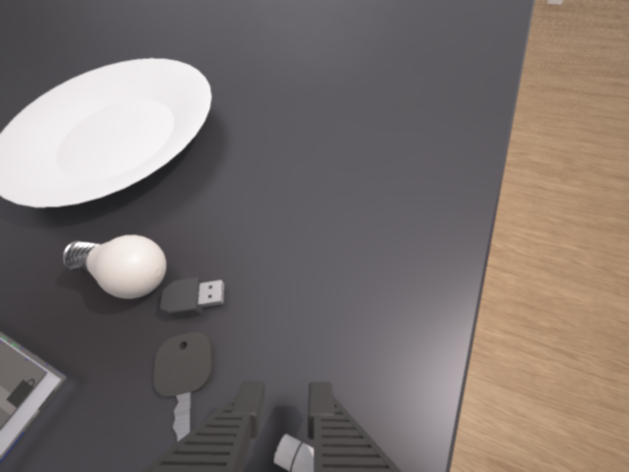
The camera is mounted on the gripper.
**Question:** I want to know how far the spot at (154, 123) is from the camera. Tell me briefly.
**Answer:** Roughly 26.3 cm.

**Question:** Is the plate at (101, 132) in excess of 40 cm from the lens?
**Answer:** No.

**Question:** Can you estimate how far the spot at (581, 265) is from the bulb at (119, 265)? Tell me briefly.
**Answer:** I get 131.0 cm.

**Question:** How far does the bulb at (119, 265) lie from the point of view of this shot? Tell me briefly.
**Answer:** Somewhere near 15.7 cm.

**Question:** Along the optical axis, what's the offset from the spot at (28, 467) to the spot at (536, 198)? Tell me briefly.
**Answer:** 106.6 cm behind.

**Question:** The USB stick at (191, 296) is it farther from camera than the spot at (516, 315)?
**Answer:** No.

**Question:** Depth estimate for the spot at (134, 323), please. Tell me briefly.
**Answer:** Somewhere near 17.3 cm.

**Question:** farther from camera: the spot at (388, 375) than the spot at (581, 265)?
**Answer:** No.

